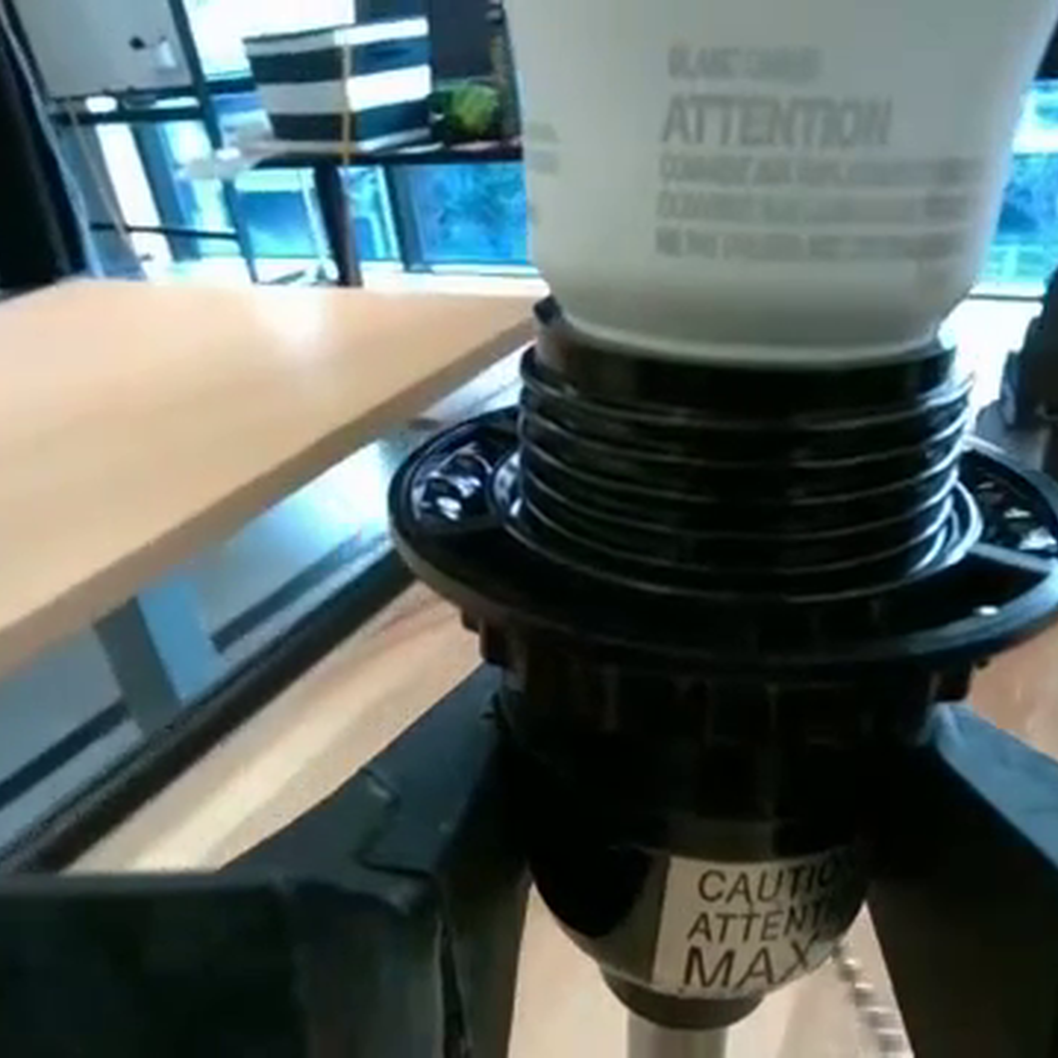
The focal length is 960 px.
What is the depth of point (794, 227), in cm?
6.5
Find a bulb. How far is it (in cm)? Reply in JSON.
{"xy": [765, 136], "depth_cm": 6.3}
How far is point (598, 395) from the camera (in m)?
0.073
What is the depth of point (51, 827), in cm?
43.1
